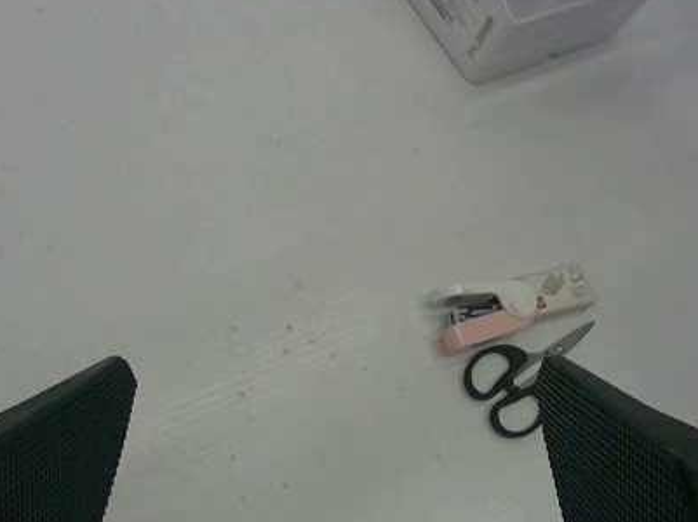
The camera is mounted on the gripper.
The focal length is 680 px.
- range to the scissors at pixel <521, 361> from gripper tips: 12.4 in
